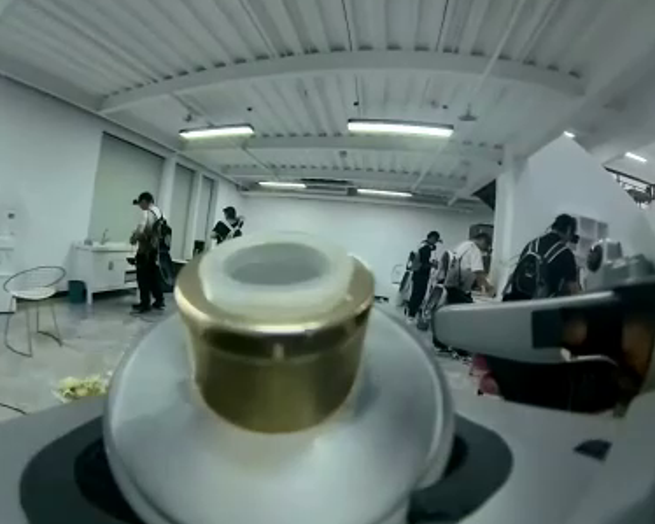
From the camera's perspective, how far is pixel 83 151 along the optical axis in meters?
2.462

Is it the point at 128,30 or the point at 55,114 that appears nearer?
the point at 128,30

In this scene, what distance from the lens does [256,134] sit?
13.001 feet

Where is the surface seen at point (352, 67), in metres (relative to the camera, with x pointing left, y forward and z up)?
(-0.280, 1.971, 1.633)

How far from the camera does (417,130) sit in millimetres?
2783

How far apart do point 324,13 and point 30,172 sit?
353.8cm

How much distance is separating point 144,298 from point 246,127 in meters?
2.599

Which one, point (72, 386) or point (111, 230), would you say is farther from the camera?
point (111, 230)

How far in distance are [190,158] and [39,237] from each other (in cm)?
331.5

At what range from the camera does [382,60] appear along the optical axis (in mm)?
1930

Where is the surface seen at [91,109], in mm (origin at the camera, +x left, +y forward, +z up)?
(2978, 2289, 2053)

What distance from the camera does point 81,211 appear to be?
8.532 ft

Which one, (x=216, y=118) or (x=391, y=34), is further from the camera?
(x=216, y=118)

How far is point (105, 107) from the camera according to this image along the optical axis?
2399 millimetres

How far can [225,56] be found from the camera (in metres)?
2.016

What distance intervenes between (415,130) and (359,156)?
6.601ft

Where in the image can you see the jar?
(274,363)

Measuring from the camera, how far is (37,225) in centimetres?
197.7
